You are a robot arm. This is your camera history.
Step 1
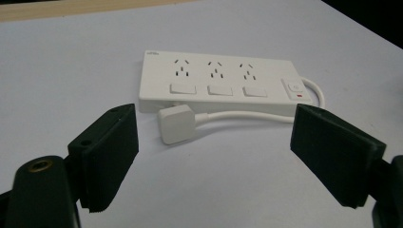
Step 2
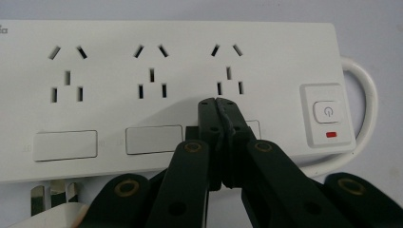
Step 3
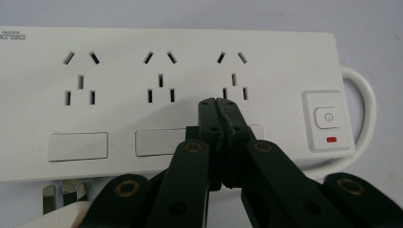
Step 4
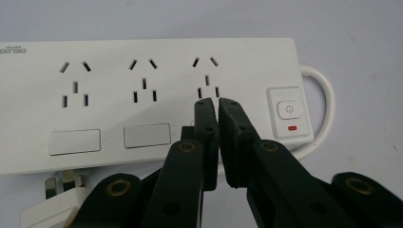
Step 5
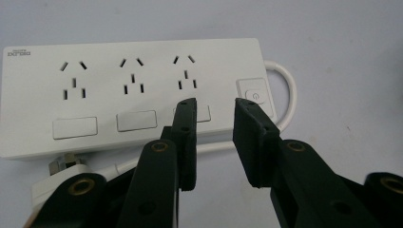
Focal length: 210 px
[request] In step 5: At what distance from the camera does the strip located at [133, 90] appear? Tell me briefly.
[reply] The camera is 16.3 centimetres from the strip located at [133, 90].
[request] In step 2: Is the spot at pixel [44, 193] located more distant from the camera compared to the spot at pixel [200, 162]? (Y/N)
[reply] Y
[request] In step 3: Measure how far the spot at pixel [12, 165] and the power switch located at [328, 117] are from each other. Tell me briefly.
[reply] 17.4 centimetres or so.
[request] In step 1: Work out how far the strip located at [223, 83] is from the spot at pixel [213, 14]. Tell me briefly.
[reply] Just about 21.1 centimetres.
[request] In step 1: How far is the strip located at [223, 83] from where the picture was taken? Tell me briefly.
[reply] It's roughly 25.1 centimetres from the lens.
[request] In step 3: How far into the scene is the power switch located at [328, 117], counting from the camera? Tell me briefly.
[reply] Approximately 12.4 centimetres.
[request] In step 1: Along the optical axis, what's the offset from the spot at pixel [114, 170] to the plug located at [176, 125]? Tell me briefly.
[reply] 12.4 centimetres farther.
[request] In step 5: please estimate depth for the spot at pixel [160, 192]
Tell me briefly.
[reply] 5.7 centimetres or so.
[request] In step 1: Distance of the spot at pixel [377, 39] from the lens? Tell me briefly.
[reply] I'd estimate 44.1 centimetres.
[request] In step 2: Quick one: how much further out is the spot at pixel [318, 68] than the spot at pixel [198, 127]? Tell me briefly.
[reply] I'd say 3.6 centimetres.
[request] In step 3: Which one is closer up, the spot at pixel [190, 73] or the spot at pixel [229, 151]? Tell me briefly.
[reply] That would be the spot at pixel [229, 151].
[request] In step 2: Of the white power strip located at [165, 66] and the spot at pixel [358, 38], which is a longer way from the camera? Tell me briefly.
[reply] I think the spot at pixel [358, 38].
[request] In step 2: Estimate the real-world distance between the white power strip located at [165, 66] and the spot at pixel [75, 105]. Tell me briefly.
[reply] It's about 5.1 centimetres.
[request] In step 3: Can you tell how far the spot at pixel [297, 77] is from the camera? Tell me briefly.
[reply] It's roughly 12.9 centimetres from the lens.
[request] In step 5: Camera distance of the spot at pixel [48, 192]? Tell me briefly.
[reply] Approximately 12.8 centimetres.
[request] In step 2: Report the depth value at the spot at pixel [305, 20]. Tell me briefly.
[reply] It's roughly 15.3 centimetres from the lens.
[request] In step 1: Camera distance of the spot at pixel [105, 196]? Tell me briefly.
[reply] Roughly 7.3 centimetres.
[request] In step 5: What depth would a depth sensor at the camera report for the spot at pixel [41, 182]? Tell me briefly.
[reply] 13.3 centimetres.
